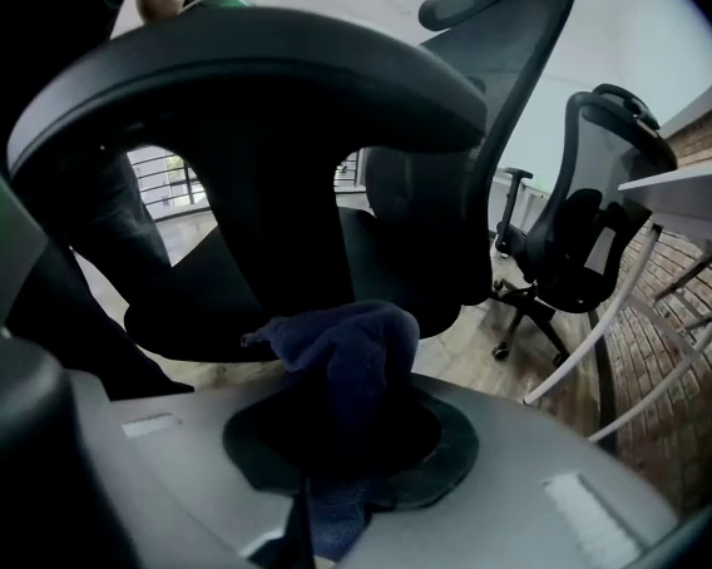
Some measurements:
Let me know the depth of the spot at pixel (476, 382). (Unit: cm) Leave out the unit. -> 59.3
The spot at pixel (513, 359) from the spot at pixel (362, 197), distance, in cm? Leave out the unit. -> 315.6
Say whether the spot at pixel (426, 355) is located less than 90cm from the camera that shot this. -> Yes
